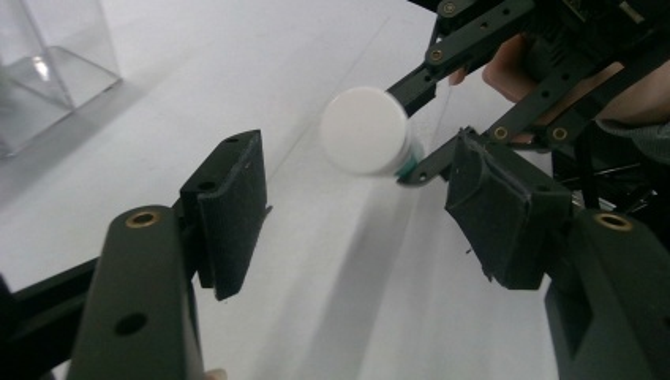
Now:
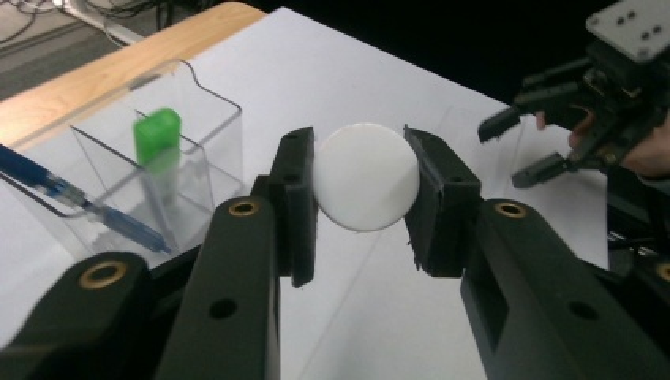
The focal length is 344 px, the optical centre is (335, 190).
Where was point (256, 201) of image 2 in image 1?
on the gripper
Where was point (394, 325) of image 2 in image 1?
[311, 236]
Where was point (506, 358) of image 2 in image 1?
on the gripper
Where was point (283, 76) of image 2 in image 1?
out of view
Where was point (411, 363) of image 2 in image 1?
[331, 277]
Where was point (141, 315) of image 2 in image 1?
on the gripper
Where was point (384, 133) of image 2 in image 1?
moved
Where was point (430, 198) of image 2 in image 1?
on the gripper
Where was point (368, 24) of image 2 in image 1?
out of view
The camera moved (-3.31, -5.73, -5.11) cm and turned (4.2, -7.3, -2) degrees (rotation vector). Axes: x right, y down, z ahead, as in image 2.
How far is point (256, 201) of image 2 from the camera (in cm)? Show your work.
In image 1: it moves with the camera, so can't triangulate
Depth ≈ 8.2 cm
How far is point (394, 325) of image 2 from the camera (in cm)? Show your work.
In image 1: (311, 236)
Lens distortion: small
With the camera's turn undone = (311, 236) rotated by (-4.2, 7.3, 2) degrees = (353, 262)
Shift in y = 262 - 325 = -63 px
Pixels from centre = 262 - 190 = 72 px
Depth = (focal length · move down - pixels from centre · move ahead) / shift = (344 · (-5.73) - 72 · (-5.11)) / (-63) = (-1971.12 - (-367.92)) / (-63) = -1603.2 / (-63) = 25.4 cm
